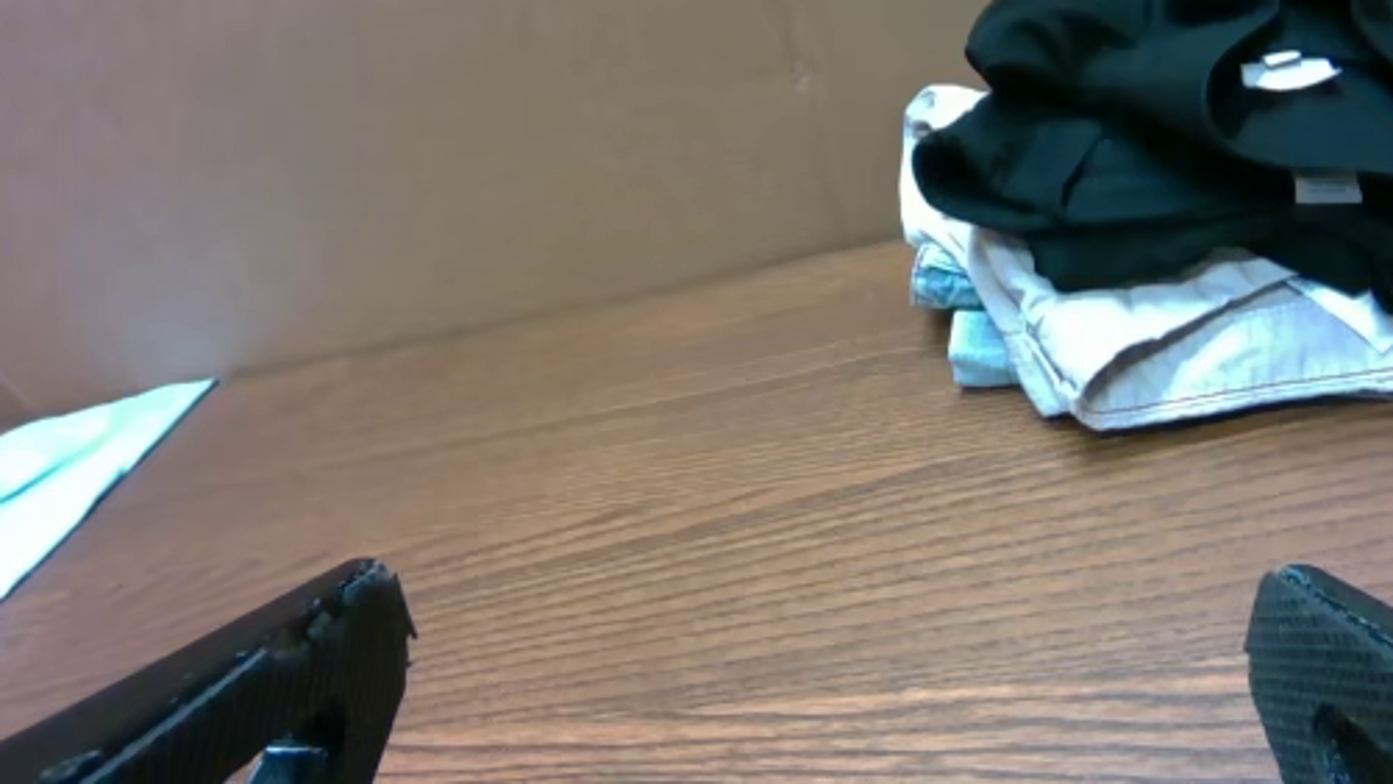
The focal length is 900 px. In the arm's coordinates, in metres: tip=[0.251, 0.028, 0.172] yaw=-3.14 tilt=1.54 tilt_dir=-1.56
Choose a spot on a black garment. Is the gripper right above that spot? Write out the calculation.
Black garment: pixel (1121, 159)
Going straight down, the gripper lands: below the picture
Offset right in the picture ≈ 0.100 m
Offset up in the picture ≈ 0.280 m
Picture right, in the arm's axes = (cos(yaw), sin(yaw)) = (cos(-3.14), sin(-3.14)) = (-1.000, -0.002)
Picture up, in the arm's axes = (-sin(yaw), cos(yaw)) = (0.002, -1.000)
Move = offset right × picture right + offset up × picture up = 0.100 × (-1.000, -0.002) + 0.280 × (0.002, -1.000) = (-0.099, -0.280) m
Target = tip + move = (0.251, 0.028) + (-0.099, -0.280) = (0.152, -0.252) m
Distance to move = √((-0.099)² + (-0.280)²) = 0.297 m
Lined up (within 0.02 m)? 0.297 ≥ 0.02, so no
